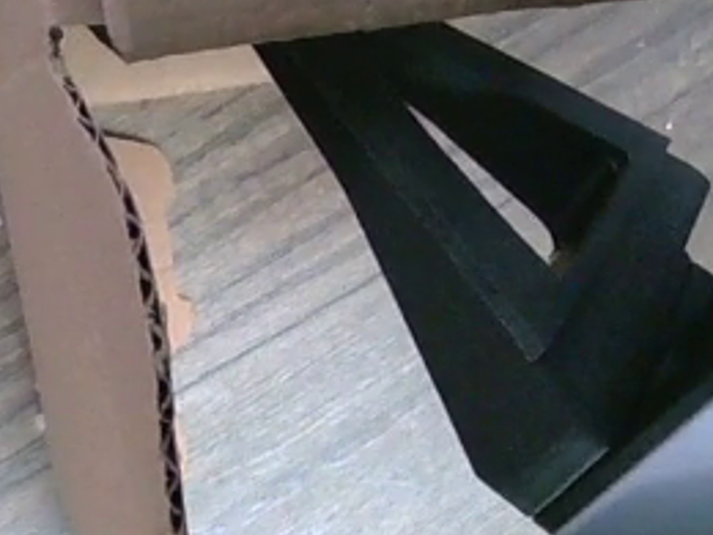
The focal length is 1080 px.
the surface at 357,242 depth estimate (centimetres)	32.9
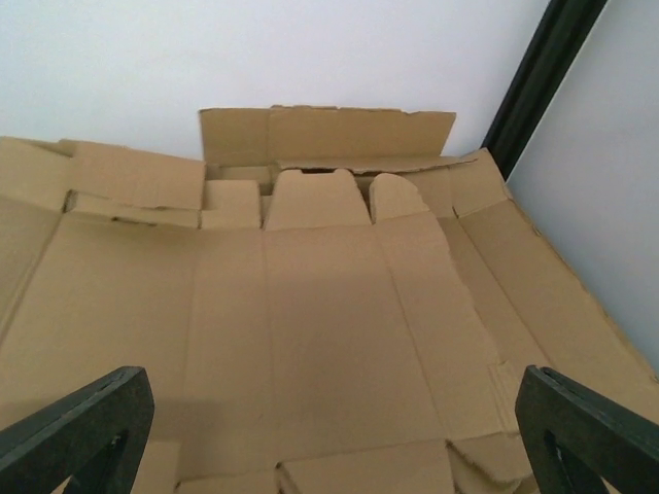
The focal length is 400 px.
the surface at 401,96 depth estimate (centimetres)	36.0
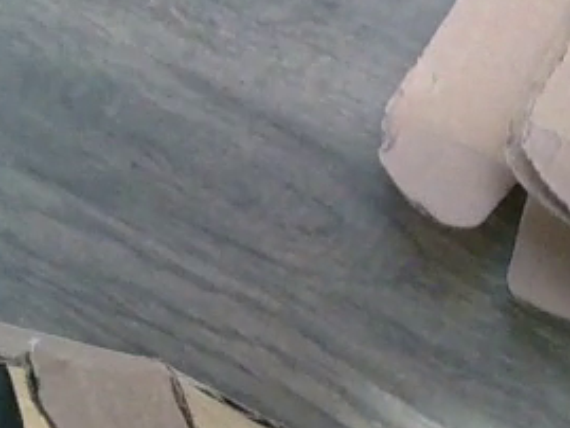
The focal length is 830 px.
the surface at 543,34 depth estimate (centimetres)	31.9
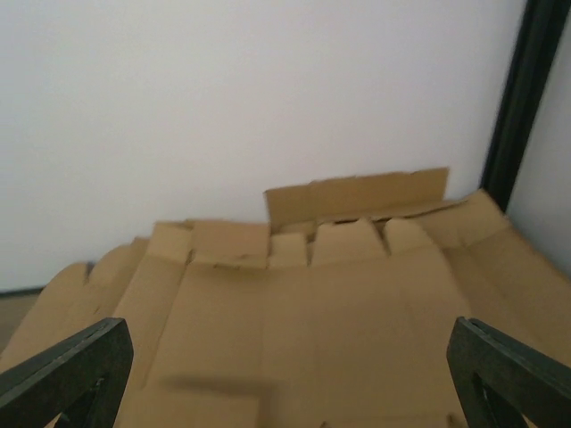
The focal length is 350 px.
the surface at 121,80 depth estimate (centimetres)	35.1
